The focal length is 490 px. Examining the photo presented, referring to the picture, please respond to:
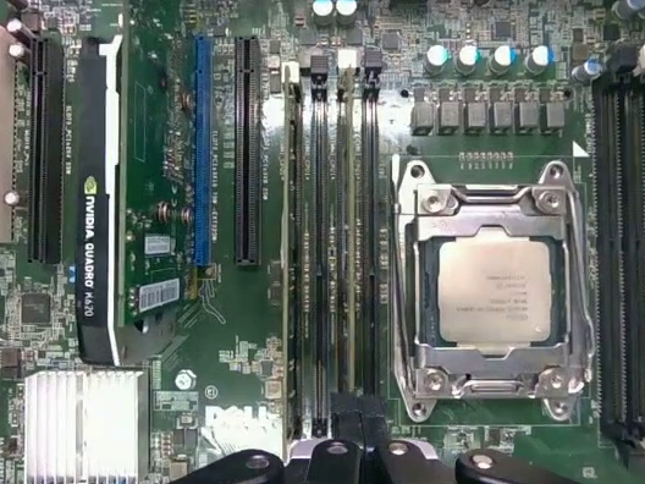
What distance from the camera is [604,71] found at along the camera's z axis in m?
0.19

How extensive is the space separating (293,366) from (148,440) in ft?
0.21

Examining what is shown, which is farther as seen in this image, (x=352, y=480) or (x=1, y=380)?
(x=1, y=380)

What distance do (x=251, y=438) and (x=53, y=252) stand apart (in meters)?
0.11

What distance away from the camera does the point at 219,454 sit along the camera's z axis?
195 millimetres

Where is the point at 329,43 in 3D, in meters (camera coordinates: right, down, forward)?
(0.003, -0.081, 0.196)

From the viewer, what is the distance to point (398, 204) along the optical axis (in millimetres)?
190

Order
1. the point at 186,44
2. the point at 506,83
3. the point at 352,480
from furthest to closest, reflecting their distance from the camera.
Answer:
the point at 506,83 → the point at 186,44 → the point at 352,480

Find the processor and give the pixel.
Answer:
[495, 292]

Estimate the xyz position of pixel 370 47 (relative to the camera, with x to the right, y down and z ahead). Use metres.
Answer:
(0.020, -0.080, 0.195)

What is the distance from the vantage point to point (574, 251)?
190mm

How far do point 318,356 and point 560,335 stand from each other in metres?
0.10

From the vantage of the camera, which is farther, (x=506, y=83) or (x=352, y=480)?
(x=506, y=83)

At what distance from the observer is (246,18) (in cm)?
19.6

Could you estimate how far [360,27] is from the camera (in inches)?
7.69

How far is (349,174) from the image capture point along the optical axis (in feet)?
0.64

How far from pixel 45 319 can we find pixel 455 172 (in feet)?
0.57

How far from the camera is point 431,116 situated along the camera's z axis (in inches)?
7.42
